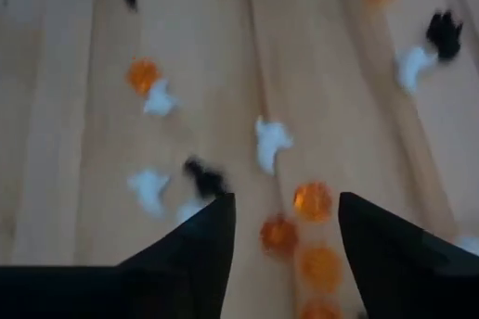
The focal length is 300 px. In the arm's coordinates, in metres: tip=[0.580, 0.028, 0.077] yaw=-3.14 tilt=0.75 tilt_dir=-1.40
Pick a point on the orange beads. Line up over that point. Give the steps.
Orange beads: at (312, 200)
Spot straight below the gripper: (293, 229)
Offset right in the picture ≈ 0.011 m
Offset up in the picture ≈ 0.015 m
Picture right, in the arm's axes = (cos(yaw), sin(yaw)) = (cos(-3.14), sin(-3.14)) = (-1.000, -0.002)
Picture up, in the arm's axes = (-sin(yaw), cos(yaw)) = (0.002, -1.000)
Move = offset right × picture right + offset up × picture up = 0.011 × (-1.000, -0.002) + 0.015 × (0.002, -1.000) = (-0.011, -0.015) m
Target = tip + move = (0.580, 0.028) + (-0.011, -0.015) = (0.569, 0.013) m
Distance to move = √((-0.011)² + (-0.015)²) = 0.019 m
Already lined up (within 0.02 m)? 0.019 < 0.02, so yes
